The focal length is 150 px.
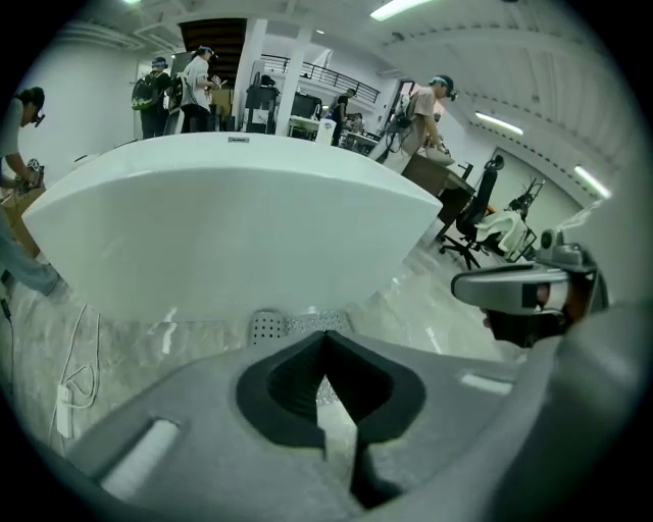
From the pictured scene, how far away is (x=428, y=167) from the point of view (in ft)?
3.68

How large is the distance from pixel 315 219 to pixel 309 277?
21.2 cm

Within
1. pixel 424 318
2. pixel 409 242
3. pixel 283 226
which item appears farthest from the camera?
pixel 424 318

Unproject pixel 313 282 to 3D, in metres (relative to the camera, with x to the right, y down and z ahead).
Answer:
(-0.045, 0.086, 0.508)

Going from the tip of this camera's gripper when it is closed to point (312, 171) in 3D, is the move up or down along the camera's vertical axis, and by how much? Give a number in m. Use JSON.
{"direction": "up", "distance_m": 0.208}

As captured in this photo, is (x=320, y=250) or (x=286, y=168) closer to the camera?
(x=286, y=168)

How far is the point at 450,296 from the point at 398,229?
3.279 feet

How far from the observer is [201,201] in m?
0.22

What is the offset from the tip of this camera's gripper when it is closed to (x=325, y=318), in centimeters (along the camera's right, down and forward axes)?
(-1.3, 22.2, 54.9)

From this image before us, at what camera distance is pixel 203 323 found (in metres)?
0.49

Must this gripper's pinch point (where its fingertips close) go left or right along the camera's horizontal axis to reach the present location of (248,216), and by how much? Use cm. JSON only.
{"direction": "left", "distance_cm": 15.8}

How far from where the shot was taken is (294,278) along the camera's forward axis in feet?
1.50

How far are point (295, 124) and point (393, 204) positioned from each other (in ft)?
10.07

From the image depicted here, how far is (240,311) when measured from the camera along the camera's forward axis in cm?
51.1

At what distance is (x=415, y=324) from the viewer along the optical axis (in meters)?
0.74

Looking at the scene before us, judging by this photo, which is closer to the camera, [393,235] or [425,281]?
[393,235]

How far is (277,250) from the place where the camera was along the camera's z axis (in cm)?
35.7

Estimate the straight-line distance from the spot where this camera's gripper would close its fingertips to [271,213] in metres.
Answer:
0.25

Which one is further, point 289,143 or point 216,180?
point 289,143

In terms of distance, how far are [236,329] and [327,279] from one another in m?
0.41

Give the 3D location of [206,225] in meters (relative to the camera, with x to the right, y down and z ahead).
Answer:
(-0.233, -0.061, 0.251)

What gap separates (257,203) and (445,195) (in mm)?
2171

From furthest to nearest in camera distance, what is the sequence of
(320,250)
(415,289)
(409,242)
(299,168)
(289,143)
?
(415,289)
(289,143)
(409,242)
(320,250)
(299,168)

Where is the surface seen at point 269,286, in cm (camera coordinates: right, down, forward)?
(-17.6, 9.2, 45.3)

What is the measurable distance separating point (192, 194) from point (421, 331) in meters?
1.04

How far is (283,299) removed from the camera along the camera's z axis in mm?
531

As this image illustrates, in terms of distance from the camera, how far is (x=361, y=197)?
1.063ft
